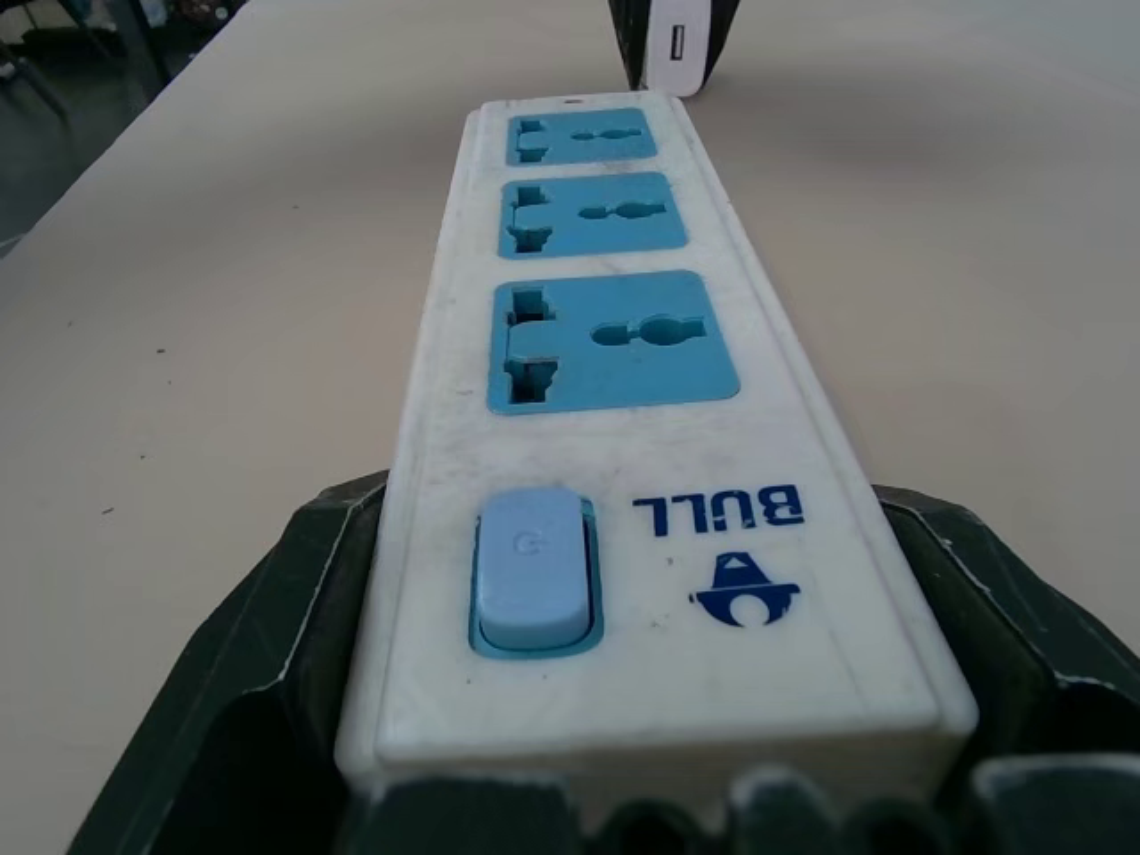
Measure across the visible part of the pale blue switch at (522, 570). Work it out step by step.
Actual span ≈ 1.1 cm
Opposite edges: (476, 570), (588, 570)
Apparent span = 588 - 476 = 112 px
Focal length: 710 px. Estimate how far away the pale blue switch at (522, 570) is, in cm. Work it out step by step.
Depth = focal length · actual span / apparent span = 710 · 1.1 / 112 = 7.0 cm
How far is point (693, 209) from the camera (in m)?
0.13
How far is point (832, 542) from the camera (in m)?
0.07
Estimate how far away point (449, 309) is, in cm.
11.1
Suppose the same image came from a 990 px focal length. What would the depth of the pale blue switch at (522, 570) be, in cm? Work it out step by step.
Depth = focal length · actual span / apparent span = 990 · 1.1 / 112 = 9.7 cm
